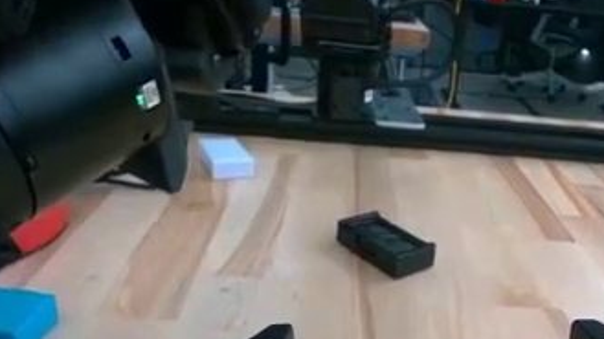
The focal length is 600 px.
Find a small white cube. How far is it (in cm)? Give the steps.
Position in the image: (228, 160)
Endpoints: (201, 158), (252, 158)
Size in the image = 252 − 201 = 51 px
Real size ≈ 4.2 cm
Depth = focal length × real size ÷ size in the image = 600 × 4.2 ÷ 51 = 49.4 cm
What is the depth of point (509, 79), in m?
3.85
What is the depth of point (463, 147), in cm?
62.0
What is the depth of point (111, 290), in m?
0.33
